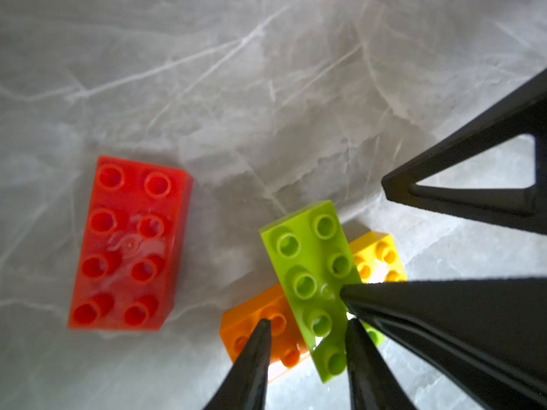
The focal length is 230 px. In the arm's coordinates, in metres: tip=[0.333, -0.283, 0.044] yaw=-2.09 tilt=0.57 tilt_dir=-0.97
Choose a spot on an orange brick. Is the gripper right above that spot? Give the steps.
Orange brick: pixel (235, 328)
Where the gripper would land: (307, 334)
Offset right in the picture ≈ -0.029 m
Offset up in the picture ≈ -0.002 m
Picture right, in the arm's axes = (cos(yaw), sin(yaw)) = (cos(-2.09), sin(-2.09)) = (-0.496, -0.868)
Picture up, in the arm's axes = (-sin(yaw), cos(yaw)) = (0.868, -0.496)
Move = offset right × picture right + offset up × picture up = -0.029 × (-0.496, -0.868) + (-0.002) × (0.868, -0.496) = (0.013, 0.026) m
New position = tip + move = (0.333, -0.283) + (0.013, 0.026) = (0.346, -0.257) m
Length of the move = √(0.013² + 0.026²) = 0.029 m
Lined up (within 0.02 m)? 0.029 ≥ 0.02, so no
